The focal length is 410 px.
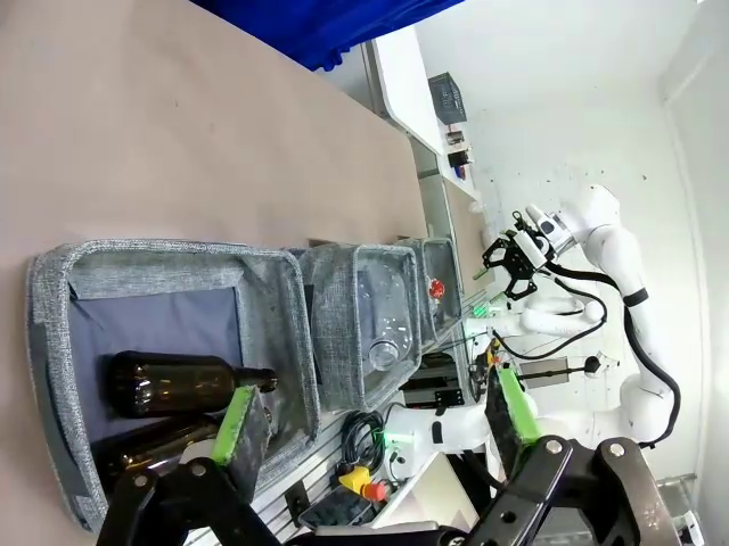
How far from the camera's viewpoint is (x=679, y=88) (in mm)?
2137

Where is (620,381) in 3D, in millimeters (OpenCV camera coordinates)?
(2152, 855, 2922)

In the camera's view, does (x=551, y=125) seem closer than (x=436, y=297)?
No

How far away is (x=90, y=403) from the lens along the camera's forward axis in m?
0.272

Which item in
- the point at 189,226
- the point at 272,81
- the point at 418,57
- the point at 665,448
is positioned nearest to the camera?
the point at 189,226

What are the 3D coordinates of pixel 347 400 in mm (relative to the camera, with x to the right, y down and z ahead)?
(-19, 152, 501)

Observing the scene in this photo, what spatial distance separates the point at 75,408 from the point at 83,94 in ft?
0.925

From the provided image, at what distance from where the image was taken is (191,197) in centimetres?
41.4

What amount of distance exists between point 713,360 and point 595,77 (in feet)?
7.944

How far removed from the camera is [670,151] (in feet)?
8.343

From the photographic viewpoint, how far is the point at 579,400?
310.0cm

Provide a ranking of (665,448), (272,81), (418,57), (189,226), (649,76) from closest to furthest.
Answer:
1. (189,226)
2. (272,81)
3. (418,57)
4. (649,76)
5. (665,448)

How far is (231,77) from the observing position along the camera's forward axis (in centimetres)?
49.3

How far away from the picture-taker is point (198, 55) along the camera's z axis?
43.7 cm

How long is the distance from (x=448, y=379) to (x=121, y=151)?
2158 millimetres

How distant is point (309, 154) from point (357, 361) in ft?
1.146

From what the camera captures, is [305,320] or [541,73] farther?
[541,73]

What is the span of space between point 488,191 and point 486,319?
163.6 centimetres

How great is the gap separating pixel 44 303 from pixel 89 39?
27.1 centimetres

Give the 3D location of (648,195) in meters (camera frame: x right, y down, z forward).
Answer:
(2.269, -0.674, 2.685)

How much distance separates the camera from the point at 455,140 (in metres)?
2.111

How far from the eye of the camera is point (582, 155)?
2.917 meters

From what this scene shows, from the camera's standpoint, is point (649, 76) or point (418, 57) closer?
point (418, 57)
